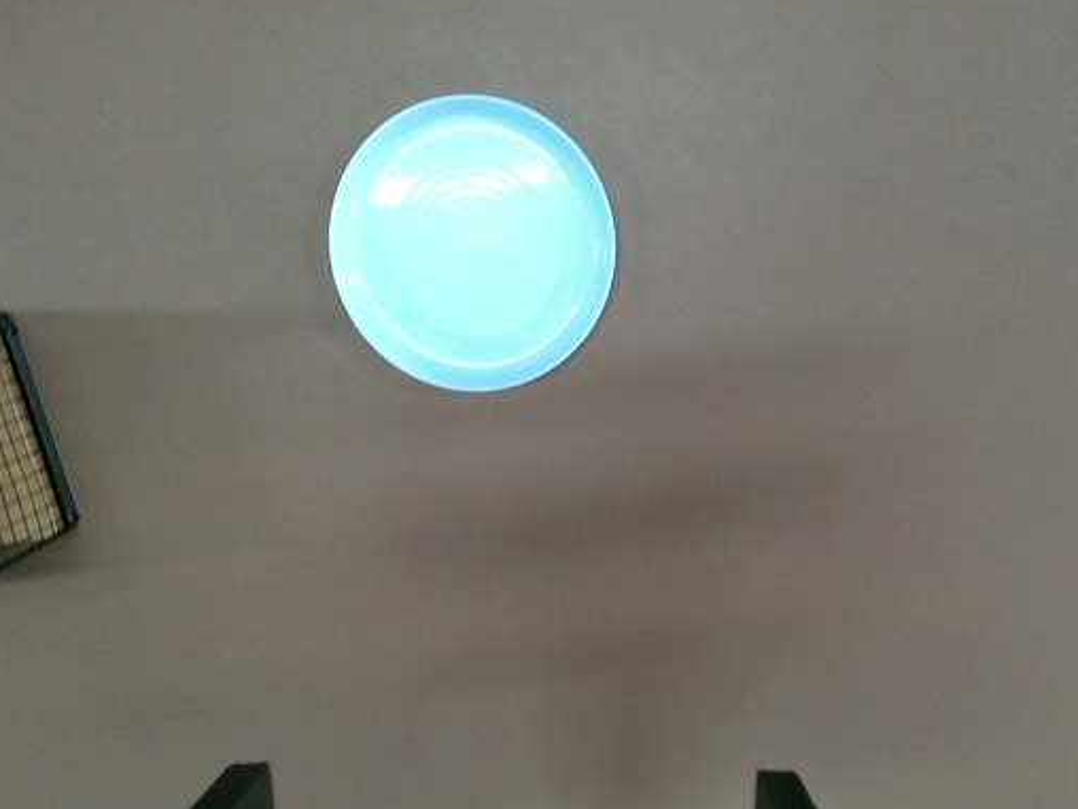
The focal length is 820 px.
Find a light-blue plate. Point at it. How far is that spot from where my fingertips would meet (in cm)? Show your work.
Where the fingertips would meet: pixel (522, 790), depth ≈ 16.4 cm
Light-blue plate: pixel (474, 249), depth ≈ 54.7 cm
Forward = object depth − fingertip depth = 54.7 − 16.4 = 38.3 cm
Right of the fingertips ≈ -5.7 cm
Down from the fingertips ≈ -22.1 cm
Total distance = √(forward² + right² + down²) = √(38.3² + (-5.7)² + (-22.1)²) = 44.6 cm
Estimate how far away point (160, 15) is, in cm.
50.6
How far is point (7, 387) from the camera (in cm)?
55.7
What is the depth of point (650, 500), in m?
0.60
